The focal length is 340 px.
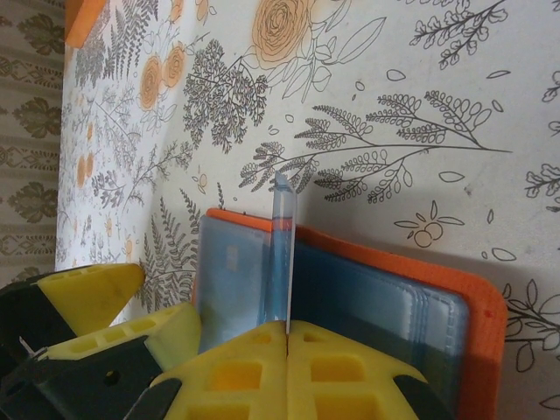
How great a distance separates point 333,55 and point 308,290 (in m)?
0.085

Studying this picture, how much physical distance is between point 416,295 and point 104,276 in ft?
0.713

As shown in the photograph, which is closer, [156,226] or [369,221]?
[369,221]

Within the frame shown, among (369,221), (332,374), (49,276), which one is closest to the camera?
(332,374)

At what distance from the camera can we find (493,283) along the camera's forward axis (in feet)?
0.275

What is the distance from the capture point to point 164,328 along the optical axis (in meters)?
0.144

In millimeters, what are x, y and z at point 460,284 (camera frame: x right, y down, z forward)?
(42, 18, 81)

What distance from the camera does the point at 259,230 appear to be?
139 millimetres

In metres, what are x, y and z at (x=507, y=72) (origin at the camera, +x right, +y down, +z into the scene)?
(0.056, -0.034, 0.083)

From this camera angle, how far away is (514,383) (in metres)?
0.080

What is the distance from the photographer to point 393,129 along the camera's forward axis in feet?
0.347

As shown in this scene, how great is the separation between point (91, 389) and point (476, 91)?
157 millimetres

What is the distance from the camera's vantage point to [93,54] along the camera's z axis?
38.9cm

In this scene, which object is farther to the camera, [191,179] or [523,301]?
[191,179]

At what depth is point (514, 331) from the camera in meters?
0.080

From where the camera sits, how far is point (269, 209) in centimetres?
14.9

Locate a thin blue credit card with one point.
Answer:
(282, 254)

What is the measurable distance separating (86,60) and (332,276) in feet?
1.468
